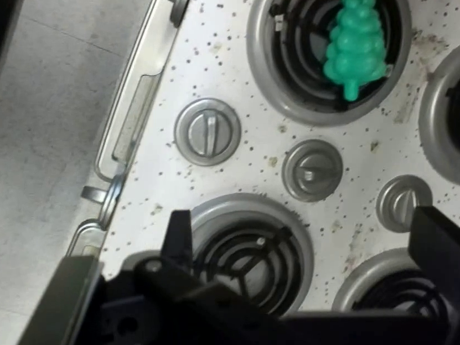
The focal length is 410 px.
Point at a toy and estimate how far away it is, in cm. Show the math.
Position in the image: (357, 40)
Endpoints: (327, 44), (384, 35)
Apparent span = sqrt((384 - 327)^2 + (44 - 35)^2) = 58 px
Actual span ≈ 4.0 cm
Depth = focal length * actual span / apparent span = 410 * 4.0 / 58 = 28.3 cm
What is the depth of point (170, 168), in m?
0.33
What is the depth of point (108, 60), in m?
0.83
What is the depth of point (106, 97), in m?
0.84
